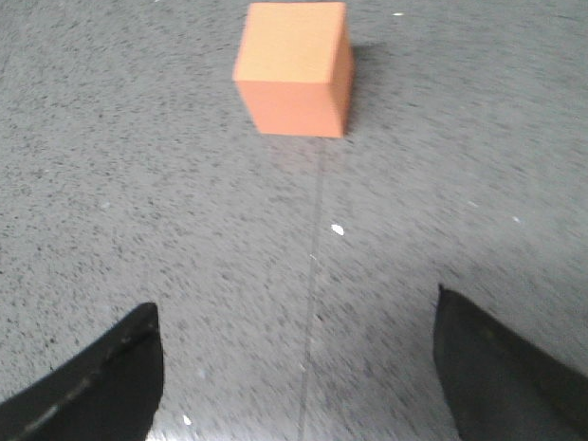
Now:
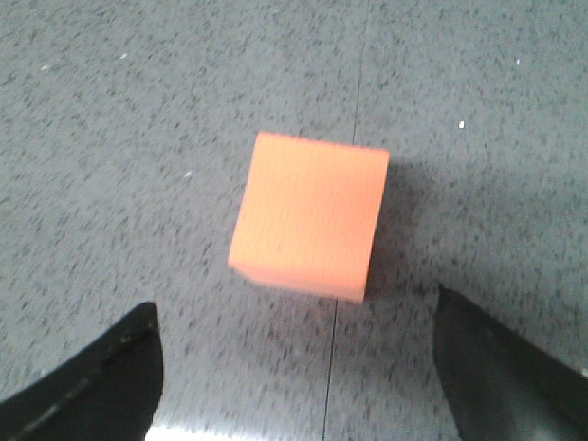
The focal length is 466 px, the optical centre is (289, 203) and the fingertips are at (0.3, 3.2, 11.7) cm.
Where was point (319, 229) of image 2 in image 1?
[298, 53]
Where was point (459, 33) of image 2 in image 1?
out of view
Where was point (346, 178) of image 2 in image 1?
[314, 21]
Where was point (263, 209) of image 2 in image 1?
[258, 45]
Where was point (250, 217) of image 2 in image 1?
[250, 52]
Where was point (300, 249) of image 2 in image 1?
[285, 66]
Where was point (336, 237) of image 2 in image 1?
[310, 56]
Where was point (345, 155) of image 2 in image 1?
[312, 8]
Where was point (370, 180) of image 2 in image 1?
[331, 21]
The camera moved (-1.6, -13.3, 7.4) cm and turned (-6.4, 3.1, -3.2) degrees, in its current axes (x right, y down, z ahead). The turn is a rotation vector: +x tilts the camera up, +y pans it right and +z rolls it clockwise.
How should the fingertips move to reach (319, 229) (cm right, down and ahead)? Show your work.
Match in image 1: (298, 53)
Lens distortion: small
Without the rotation = (298, 53) rotated by (6.4, -3.1, 3.2) degrees = (283, -7)
Disparity in y = -7 - 229 = -236 px
Pixels from centre = -7 - 203 = -210 px
Depth = (focal length * move down - pixels from centre * move ahead) / disparity = (466 * (-13.3) - (-210) * 7.4) / (-236) = (-6197.8 - (-1554)) / (-236) = -4643.8 / (-236) = 19.7 cm
Right of the camera = (x - centre x) * depth / focal length = (319 - 289) * 19.7 / 466 = 1.3 cm
Down from the camera = (y - centre y) * depth / focal length = (229 - 203) * 19.7 / 466 = 1.1 cm
Offset = (right, down, depth) - fingertips = (1.3, 1.1, 19.7) - (0.3, 3.2, 11.7) = (1.0, -2.1, 8.0) cm
If I closed now, would that point be between the fingertips? no
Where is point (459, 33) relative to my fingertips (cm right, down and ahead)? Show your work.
Match in image 1: out of view, so can't triangulate
Depth ≈ 29.1 cm
Right of the camera ≈ 10.5 cm
Down from the camera ≈ -10.5 cm
Offset = (right, down, depth) - fingertips = (10.5, -10.5, 29.1) - (0.3, 3.2, 11.7) = (10.2, -13.7, 17.4) cm
If I closed now, would that point be between the fingertips? no
